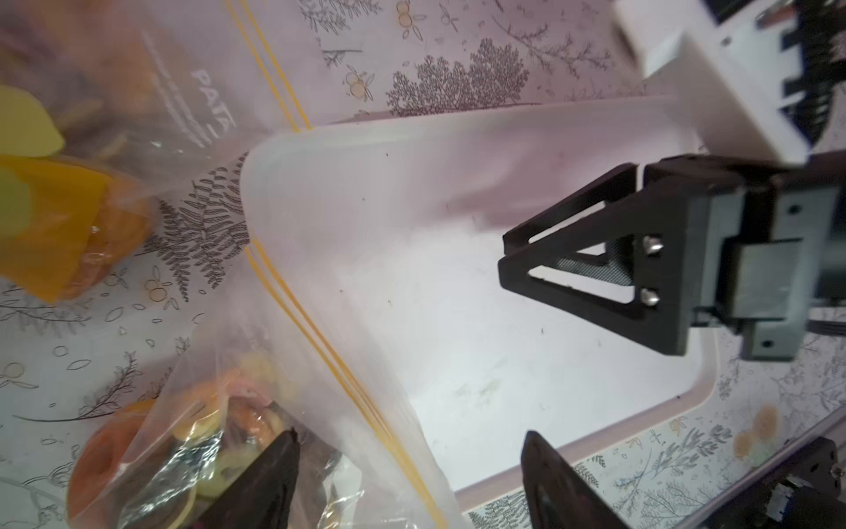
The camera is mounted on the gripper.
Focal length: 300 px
Which direction of camera yaw, left or right, would bring the ziploc bag @ (x=262, y=377) closer to the middle of the image?
=> left
Does the ziploc bag @ (x=262, y=377) appear somewhere other than left of the photo's centre?
=> no
